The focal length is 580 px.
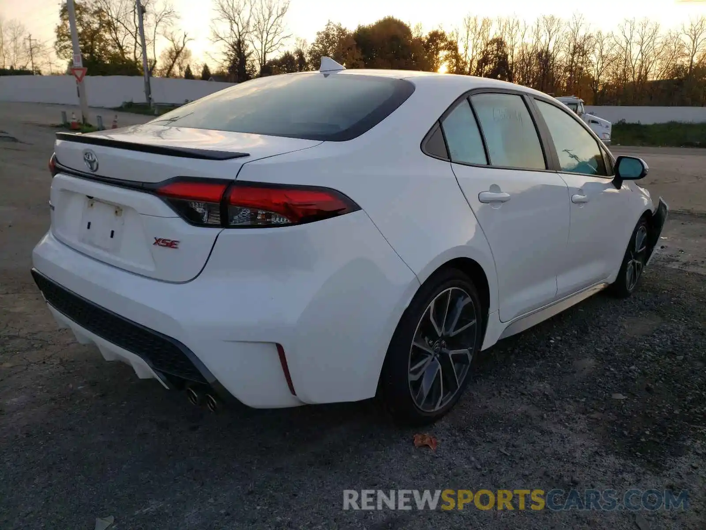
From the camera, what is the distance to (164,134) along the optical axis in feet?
8.48

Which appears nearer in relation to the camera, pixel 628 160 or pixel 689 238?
pixel 628 160

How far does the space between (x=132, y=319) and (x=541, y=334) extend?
9.49 ft

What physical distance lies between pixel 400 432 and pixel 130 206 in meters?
1.60

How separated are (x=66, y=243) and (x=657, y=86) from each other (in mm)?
50742

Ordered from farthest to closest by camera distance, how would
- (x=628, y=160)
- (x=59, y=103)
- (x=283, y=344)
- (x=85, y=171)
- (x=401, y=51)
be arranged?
1. (x=401, y=51)
2. (x=59, y=103)
3. (x=628, y=160)
4. (x=85, y=171)
5. (x=283, y=344)

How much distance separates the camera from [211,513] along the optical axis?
222 centimetres

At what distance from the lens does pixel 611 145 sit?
27.5 m

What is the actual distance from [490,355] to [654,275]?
285 centimetres

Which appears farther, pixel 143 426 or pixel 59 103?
pixel 59 103

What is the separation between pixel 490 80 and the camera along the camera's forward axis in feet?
10.7

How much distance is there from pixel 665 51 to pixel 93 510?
53733 mm

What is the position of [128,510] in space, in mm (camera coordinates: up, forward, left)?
(-938, 2225, 857)

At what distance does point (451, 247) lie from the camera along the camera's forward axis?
8.46 ft

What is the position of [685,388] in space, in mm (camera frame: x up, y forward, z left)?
(-707, 3340, -1909)

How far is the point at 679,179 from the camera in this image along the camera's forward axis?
13586 mm

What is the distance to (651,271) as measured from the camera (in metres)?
5.79

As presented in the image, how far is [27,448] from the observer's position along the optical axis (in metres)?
2.58

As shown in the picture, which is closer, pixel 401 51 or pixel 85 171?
pixel 85 171

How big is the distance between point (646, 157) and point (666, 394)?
1886 cm

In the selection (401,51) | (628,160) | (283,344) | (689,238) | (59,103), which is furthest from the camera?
(401,51)

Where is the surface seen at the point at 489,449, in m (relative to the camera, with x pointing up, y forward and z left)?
(-0.85, 2.69, -0.63)

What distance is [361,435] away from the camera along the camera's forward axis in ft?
9.09
